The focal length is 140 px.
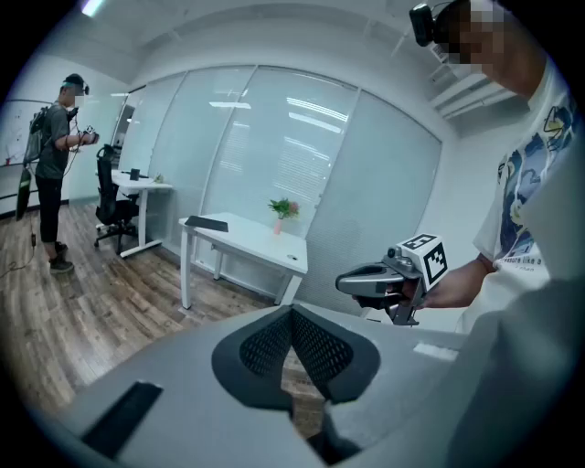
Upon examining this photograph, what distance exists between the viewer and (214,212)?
1.366 metres

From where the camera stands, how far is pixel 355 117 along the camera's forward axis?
1042 mm

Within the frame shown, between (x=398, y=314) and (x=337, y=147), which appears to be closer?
(x=398, y=314)

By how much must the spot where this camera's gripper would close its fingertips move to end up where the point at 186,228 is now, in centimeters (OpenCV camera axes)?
(-69.6, -8.2, 64.6)

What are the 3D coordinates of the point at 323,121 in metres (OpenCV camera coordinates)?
(0.281, -1.067, 1.084)

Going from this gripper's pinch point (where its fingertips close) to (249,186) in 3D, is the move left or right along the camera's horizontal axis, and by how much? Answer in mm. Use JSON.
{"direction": "left", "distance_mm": 432}

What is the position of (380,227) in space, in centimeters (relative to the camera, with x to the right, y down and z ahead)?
(87.1, -6.3, 124.7)

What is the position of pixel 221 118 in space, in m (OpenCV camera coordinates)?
(-0.759, -1.221, 1.113)

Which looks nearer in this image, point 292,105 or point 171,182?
point 292,105

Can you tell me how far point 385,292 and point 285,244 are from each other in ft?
2.807

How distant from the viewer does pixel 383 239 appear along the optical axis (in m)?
1.269

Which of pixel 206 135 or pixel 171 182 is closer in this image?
pixel 206 135

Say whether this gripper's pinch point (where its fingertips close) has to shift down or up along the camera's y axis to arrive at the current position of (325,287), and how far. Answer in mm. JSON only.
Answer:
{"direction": "down", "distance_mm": 536}

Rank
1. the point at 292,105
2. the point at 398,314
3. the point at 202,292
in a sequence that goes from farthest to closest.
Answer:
the point at 202,292
the point at 292,105
the point at 398,314

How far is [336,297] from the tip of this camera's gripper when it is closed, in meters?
1.573

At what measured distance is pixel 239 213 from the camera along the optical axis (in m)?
1.346

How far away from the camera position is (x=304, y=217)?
4.259 feet

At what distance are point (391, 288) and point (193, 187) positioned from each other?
179.4cm

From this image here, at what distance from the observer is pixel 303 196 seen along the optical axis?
126.1 centimetres

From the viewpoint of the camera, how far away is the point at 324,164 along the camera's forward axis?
1.179 metres

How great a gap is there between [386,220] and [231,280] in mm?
1815

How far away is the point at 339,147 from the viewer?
1.128 meters

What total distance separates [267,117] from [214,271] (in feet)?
5.741

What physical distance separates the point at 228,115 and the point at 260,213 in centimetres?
111.9

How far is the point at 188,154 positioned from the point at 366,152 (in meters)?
1.888

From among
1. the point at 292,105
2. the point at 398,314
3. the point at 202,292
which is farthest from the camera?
the point at 202,292

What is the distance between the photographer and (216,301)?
118.9 centimetres
